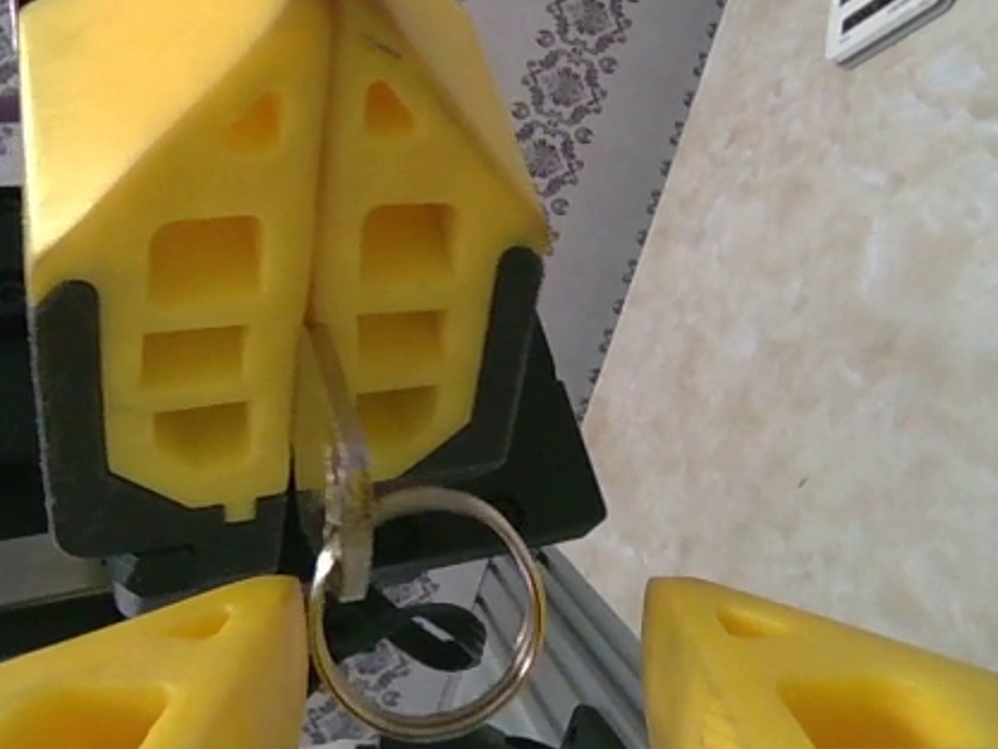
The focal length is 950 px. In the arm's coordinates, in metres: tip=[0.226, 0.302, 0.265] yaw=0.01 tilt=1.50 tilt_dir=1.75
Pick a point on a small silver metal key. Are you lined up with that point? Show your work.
Small silver metal key: at (333, 486)
Spot straight below the gripper: right of the image
Gap right in the image: about 0.002 m
Gap up in the image: about 0.010 m
Image right, in the arm's axes = (cos(yaw), sin(yaw)) = (cos(0.01), sin(0.01)) = (1.000, 0.010)
Image up, in the arm's axes = (-sin(yaw), cos(yaw)) = (-0.010, 1.000)
Move = gap right * image right + gap up * image up = 0.002 * (1.000, 0.010) + 0.010 * (-0.010, 1.000) = (0.002, 0.010) m
New position = tip + move = (0.226, 0.302) + (0.002, 0.010) = (0.228, 0.312) m
Distance to move = sqrt(0.002^2 + 0.010^2) = 0.010 m
Lined up (within 0.02 m)? 0.010 < 0.02, so yes
